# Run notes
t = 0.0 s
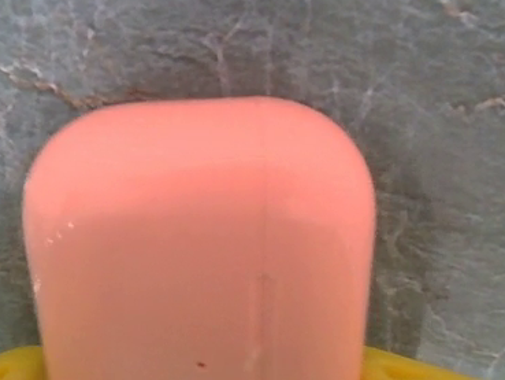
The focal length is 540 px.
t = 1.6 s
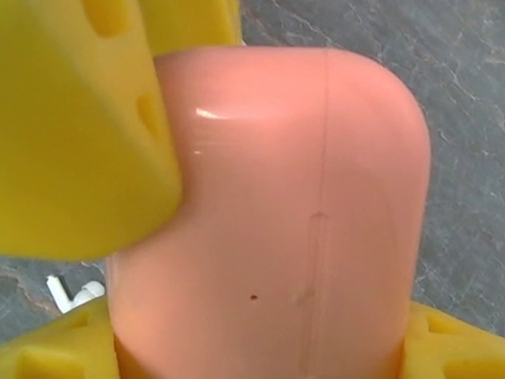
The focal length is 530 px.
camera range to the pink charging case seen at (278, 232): 6.3 centimetres.
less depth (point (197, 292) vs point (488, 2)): Point (197, 292).
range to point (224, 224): 6.3 centimetres.
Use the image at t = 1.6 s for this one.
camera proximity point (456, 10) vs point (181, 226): Point (181, 226).
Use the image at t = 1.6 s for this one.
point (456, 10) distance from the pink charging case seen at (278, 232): 51.6 centimetres.
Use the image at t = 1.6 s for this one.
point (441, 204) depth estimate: 40.8 centimetres.
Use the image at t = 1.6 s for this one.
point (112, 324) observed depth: 8.1 centimetres.
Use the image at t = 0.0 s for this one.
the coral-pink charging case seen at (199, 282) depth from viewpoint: 6.5 centimetres.
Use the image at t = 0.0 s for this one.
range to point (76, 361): 7.0 centimetres.
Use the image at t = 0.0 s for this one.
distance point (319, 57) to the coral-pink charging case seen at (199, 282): 3.4 centimetres.
